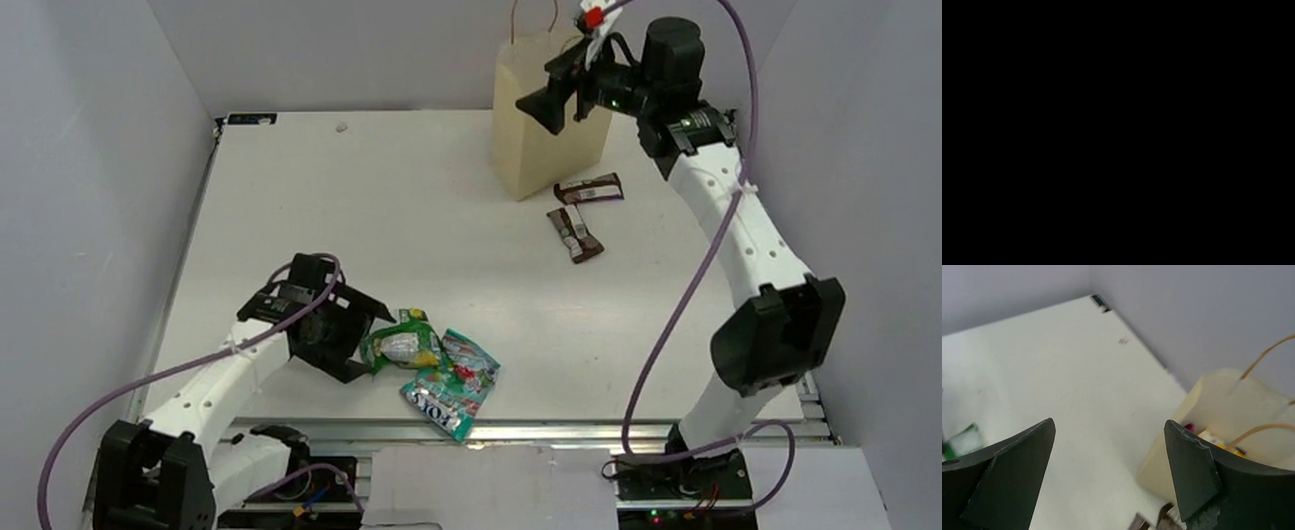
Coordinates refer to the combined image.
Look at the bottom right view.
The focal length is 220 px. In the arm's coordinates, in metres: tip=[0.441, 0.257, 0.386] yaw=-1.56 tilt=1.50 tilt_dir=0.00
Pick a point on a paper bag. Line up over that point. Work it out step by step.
Paper bag: at (1207, 414)
Going straight down, the gripper lands at: (1096, 507)
Offset right in the image ≈ 0.189 m
Offset up in the image ≈ 0.135 m
Image right, in the arm's axes = (cos(yaw), sin(yaw)) = (cos(-1.56), sin(-1.56)) = (0.011, -1.000)
Image up, in the arm's axes = (-sin(yaw), cos(yaw)) = (1.000, 0.011)
Move = offset right × image right + offset up × image up = 0.189 × (0.011, -1.000) + 0.135 × (1.000, 0.011) = (0.137, -0.188) m
Target = tip + move = (0.441, 0.257) + (0.137, -0.188) = (0.578, 0.069) m
Length of the move = √(0.137² + (-0.188)²) = 0.233 m
Lined up before moving (within 0.02 m)? 0.233 ≥ 0.02, so no
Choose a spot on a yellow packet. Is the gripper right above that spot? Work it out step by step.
Yellow packet: at (1222, 442)
Going straight down, the gripper lands at: (1096, 507)
Offset right in the image ≈ 0.236 m
Offset up in the image ≈ 0.103 m
Image right, in the arm's axes = (cos(yaw), sin(yaw)) = (cos(-1.56), sin(-1.56)) = (0.011, -1.000)
Image up, in the arm's axes = (-sin(yaw), cos(yaw)) = (1.000, 0.011)
Move = offset right × image right + offset up × image up = 0.236 × (0.011, -1.000) + 0.103 × (1.000, 0.011) = (0.106, -0.235) m
Target = tip + move = (0.441, 0.257) + (0.106, -0.235) = (0.547, 0.022) m
Length of the move = √(0.106² + (-0.235)²) = 0.258 m
Lined up (within 0.02 m)? 0.258 ≥ 0.02, so no
